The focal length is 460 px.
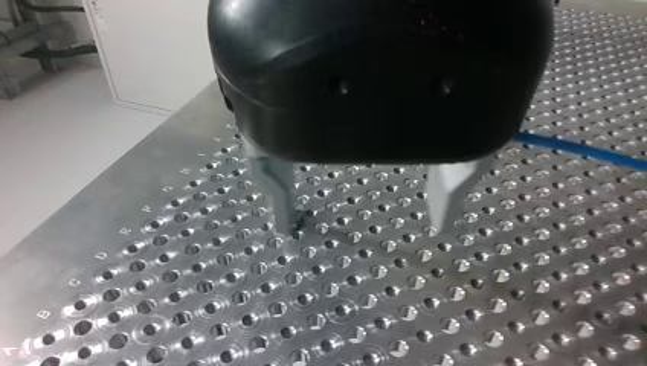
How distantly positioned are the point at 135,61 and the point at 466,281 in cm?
155.1

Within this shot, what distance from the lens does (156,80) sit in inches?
61.14

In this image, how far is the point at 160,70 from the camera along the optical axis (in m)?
1.524

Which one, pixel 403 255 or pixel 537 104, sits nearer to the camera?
pixel 403 255

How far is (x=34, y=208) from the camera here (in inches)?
50.09

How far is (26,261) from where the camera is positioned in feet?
0.815

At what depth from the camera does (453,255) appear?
0.257 metres

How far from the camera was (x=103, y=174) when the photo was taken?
30.6 cm

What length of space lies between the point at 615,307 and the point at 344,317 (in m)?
0.136

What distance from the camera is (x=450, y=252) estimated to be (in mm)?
258

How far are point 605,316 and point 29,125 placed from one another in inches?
70.20

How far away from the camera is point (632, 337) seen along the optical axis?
0.219m

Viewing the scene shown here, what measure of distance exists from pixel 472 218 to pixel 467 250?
0.030 m

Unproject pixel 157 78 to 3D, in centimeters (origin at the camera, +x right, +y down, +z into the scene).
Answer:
(-56.4, -38.3, 154.8)

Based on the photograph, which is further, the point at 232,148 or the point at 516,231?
the point at 232,148

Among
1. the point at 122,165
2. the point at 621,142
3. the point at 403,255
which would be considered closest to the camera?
the point at 403,255

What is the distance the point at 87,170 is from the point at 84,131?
0.716ft

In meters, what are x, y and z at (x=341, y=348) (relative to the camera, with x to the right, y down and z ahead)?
(0.006, 0.071, 0.213)

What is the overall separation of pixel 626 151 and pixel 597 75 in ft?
0.412

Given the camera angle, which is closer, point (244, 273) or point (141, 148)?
point (244, 273)

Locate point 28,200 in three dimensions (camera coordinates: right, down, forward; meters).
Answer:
(-0.831, 0.020, 1.293)

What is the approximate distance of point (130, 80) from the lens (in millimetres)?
1593

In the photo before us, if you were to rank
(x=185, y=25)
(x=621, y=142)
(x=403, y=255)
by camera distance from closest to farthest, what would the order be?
(x=403, y=255)
(x=621, y=142)
(x=185, y=25)
